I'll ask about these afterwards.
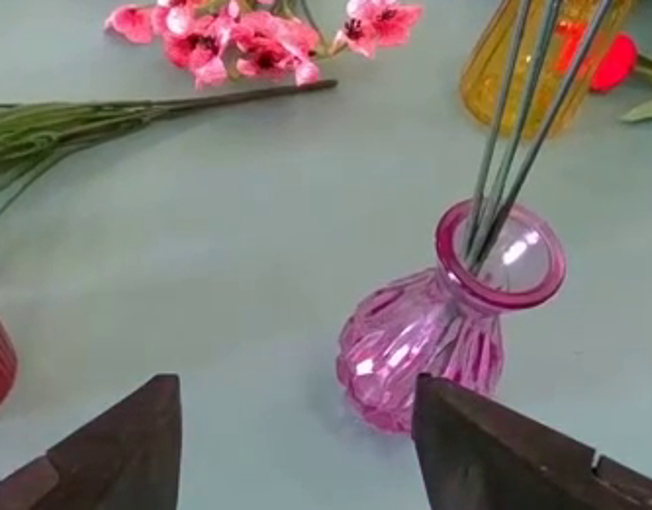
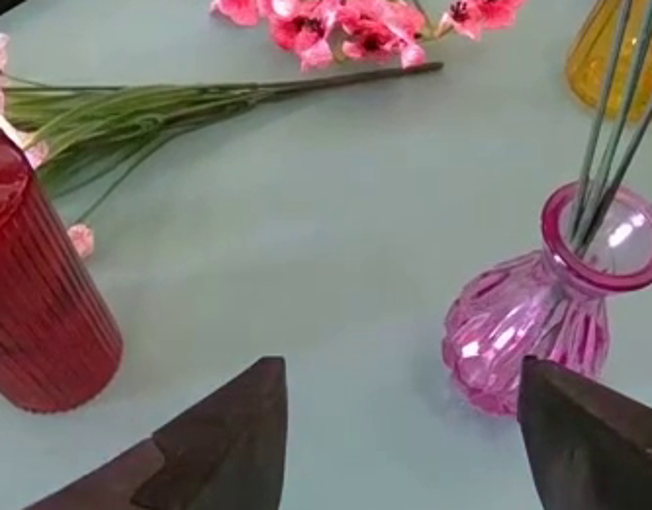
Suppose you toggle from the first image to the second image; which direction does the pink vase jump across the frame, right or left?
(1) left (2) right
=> (2)
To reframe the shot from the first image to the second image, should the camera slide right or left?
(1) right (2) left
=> (2)
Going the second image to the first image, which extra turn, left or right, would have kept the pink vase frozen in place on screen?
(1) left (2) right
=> (1)
